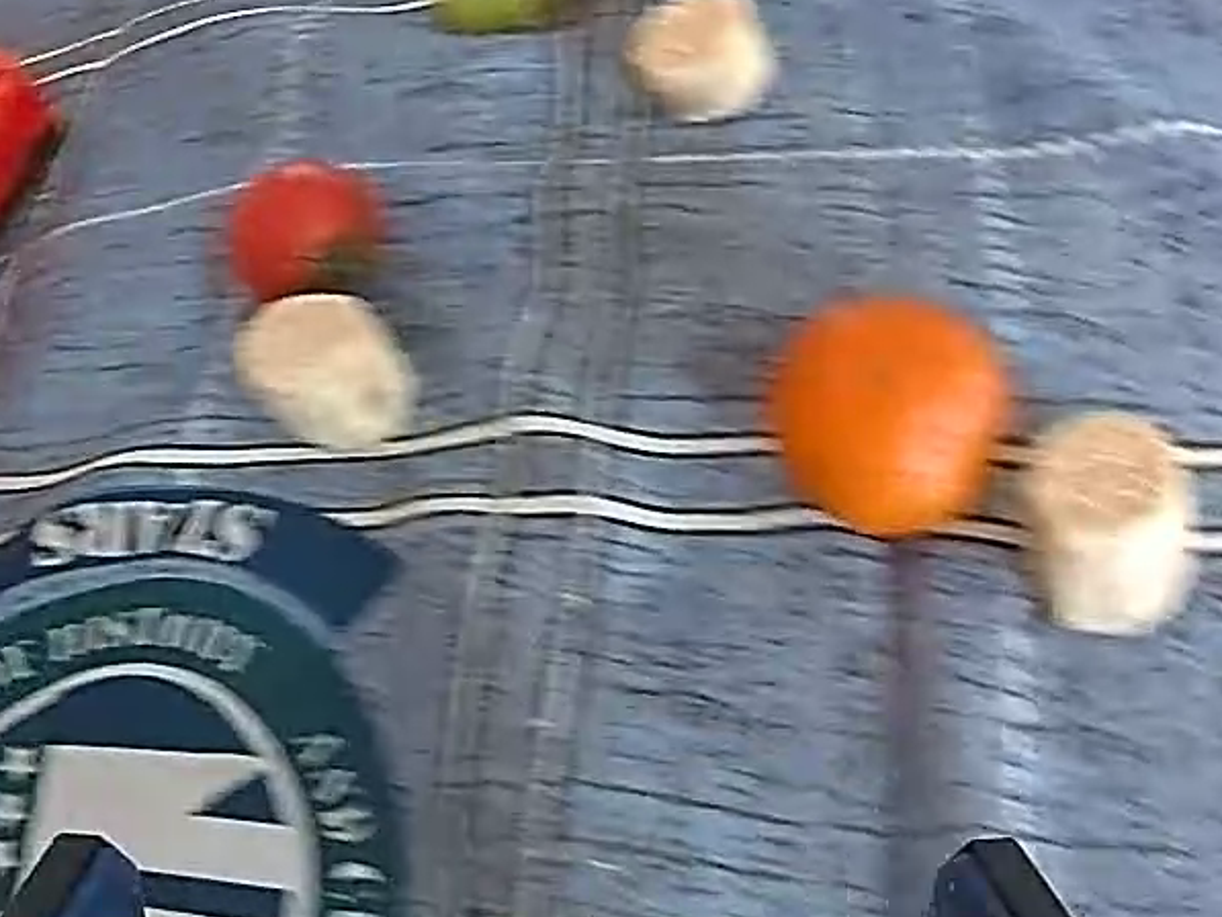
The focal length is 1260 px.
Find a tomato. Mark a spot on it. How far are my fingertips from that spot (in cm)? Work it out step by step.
Where the fingertips would meet: at (537, 867), depth: about 12.9 cm
Tomato: at (308, 222), depth: about 23.5 cm
Ahead = object depth - fingertip depth = 23.5 - 12.9 = 10.6 cm
Right of the fingertips: about -4.3 cm
Down from the fingertips: about -9.4 cm
Straight-line distance = sqrt(ahead^2 + right^2 + down^2) = sqrt(10.6^2 + (-4.3)^2 + (-9.4)^2) = 14.8 cm
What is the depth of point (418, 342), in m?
0.242
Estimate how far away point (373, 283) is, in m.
0.252
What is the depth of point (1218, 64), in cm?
21.6
